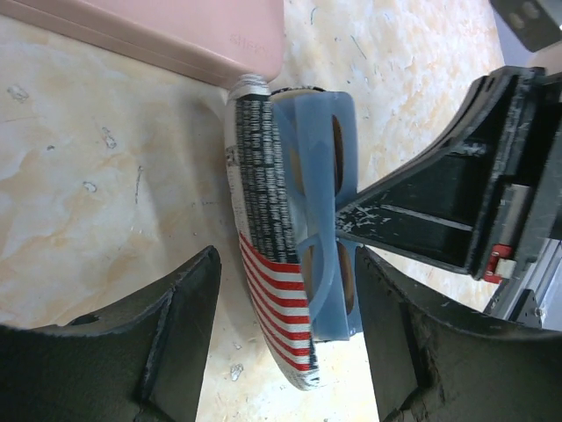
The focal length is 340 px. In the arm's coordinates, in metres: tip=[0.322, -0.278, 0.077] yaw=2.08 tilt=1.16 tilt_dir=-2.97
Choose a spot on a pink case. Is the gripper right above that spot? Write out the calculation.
Pink case: pixel (213, 41)
Spot straight below the gripper: (287, 255)
Gap right in the image ≈ -0.026 m
Gap up in the image ≈ 0.109 m
Image right, in the arm's axes = (cos(yaw), sin(yaw)) = (cos(2.08), sin(2.08)) = (-0.487, 0.873)
Image up, in the arm's axes = (-sin(yaw), cos(yaw)) = (-0.873, -0.487)
Move = gap right * image right + gap up * image up = -0.026 * (-0.487, 0.873) + 0.109 * (-0.873, -0.487) = (-0.082, -0.076) m
Target = tip + move = (0.322, -0.278) + (-0.082, -0.076) = (0.240, -0.354) m
Length of the move = sqrt((-0.082)^2 + (-0.076)^2) = 0.112 m
Lined up (within 0.02 m)? 0.112 >= 0.02, so no
